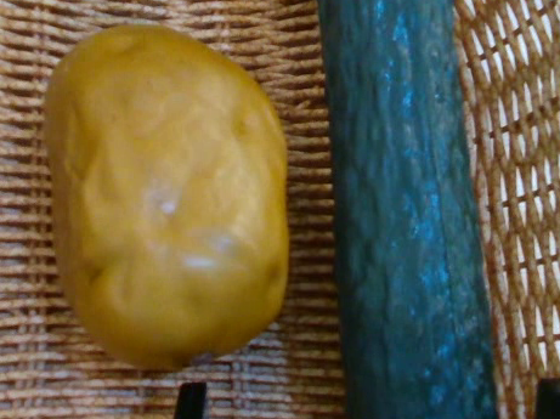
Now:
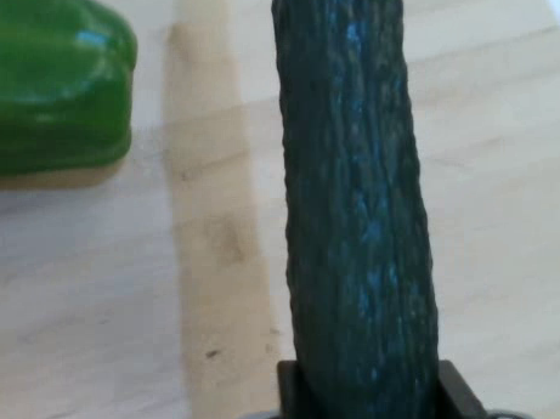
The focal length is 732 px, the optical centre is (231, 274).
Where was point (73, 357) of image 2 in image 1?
out of view
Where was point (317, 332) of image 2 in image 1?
moved
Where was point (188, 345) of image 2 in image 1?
out of view
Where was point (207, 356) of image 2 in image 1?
out of view
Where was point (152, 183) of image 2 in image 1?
out of view
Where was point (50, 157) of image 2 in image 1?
out of view
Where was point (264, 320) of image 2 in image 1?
out of view
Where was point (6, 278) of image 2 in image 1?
out of view
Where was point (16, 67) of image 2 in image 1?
out of view
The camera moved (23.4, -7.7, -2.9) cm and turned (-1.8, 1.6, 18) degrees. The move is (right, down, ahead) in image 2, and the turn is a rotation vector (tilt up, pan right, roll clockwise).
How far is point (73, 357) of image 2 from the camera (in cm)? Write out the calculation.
Same point in image 1: out of view, so can't triangulate
Estimated depth ≈ 29.8 cm
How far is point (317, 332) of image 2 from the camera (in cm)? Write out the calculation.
Same point in image 1: it moved, so can't triangulate
Estimated depth ≈ 16.2 cm
